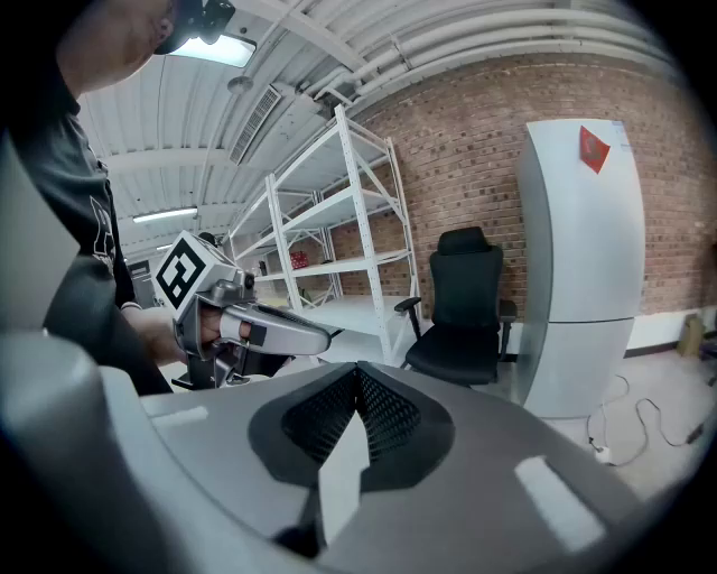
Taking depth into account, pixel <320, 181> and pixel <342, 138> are 797 mm apart.
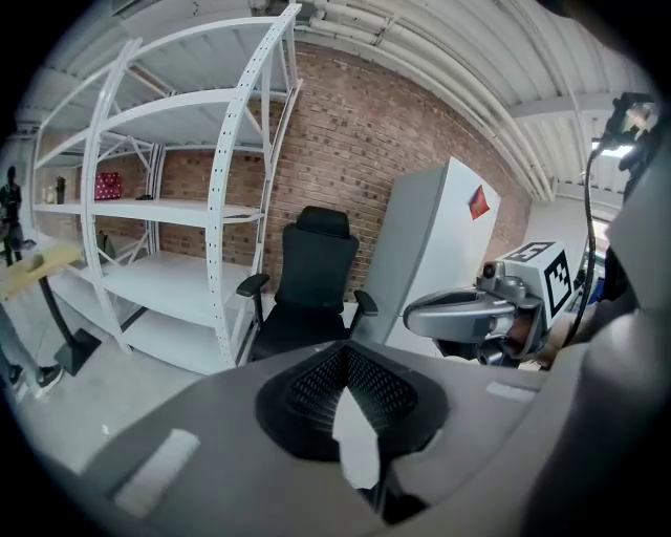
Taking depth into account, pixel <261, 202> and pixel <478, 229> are 1332 mm apart.
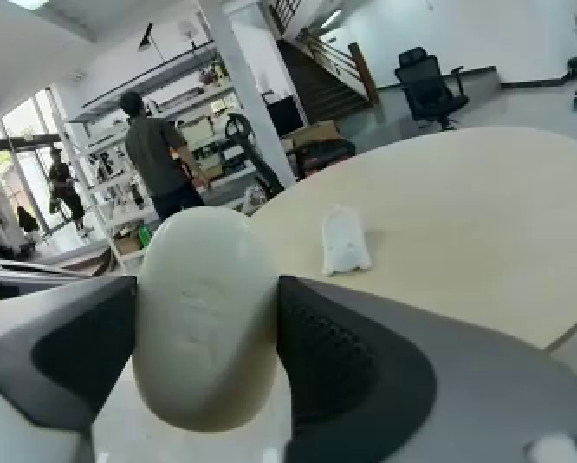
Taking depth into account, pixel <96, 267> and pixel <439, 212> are 3521 mm apart.
